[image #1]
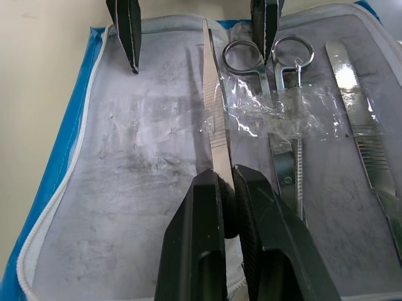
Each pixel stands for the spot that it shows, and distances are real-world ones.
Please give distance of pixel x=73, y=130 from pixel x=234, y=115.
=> 3.2 in
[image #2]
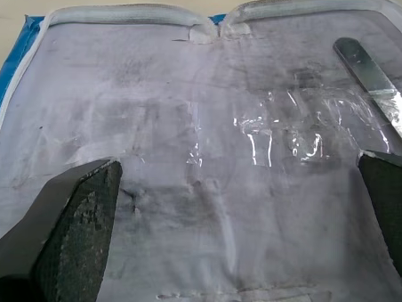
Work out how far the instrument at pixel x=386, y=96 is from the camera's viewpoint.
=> 4.8 in
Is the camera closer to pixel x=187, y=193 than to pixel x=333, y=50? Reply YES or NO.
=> YES
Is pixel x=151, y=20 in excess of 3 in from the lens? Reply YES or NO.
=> YES
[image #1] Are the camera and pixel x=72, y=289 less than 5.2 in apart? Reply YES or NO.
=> YES
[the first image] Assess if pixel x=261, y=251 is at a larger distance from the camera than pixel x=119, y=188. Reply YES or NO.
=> NO
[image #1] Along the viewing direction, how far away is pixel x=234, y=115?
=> 4.6 in
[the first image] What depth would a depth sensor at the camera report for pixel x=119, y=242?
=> 3.8 in
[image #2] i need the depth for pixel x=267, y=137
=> 4.5 in
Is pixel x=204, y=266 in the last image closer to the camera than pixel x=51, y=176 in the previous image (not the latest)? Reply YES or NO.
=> YES
